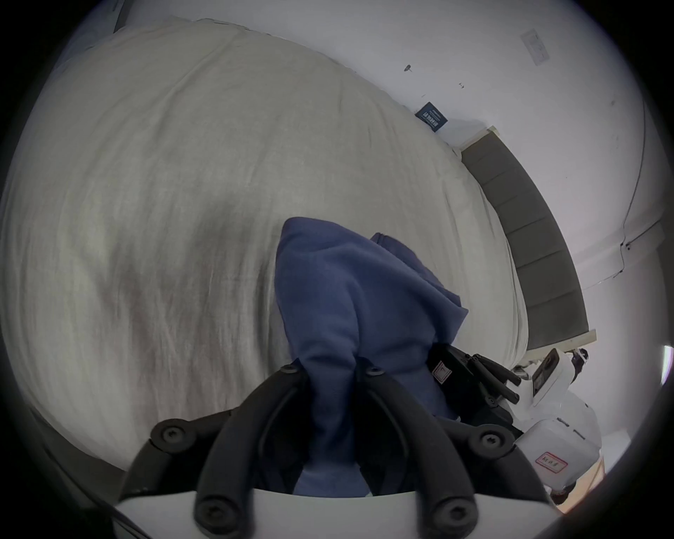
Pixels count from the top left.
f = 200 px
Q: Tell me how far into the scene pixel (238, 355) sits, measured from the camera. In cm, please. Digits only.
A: 10.6
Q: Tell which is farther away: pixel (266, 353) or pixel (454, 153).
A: pixel (454, 153)
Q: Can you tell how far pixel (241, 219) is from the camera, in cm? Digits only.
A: 13.1
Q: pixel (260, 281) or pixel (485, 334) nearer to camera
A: pixel (260, 281)
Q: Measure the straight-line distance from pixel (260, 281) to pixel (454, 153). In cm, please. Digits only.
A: 123.0
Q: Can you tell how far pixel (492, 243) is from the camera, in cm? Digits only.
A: 54.3
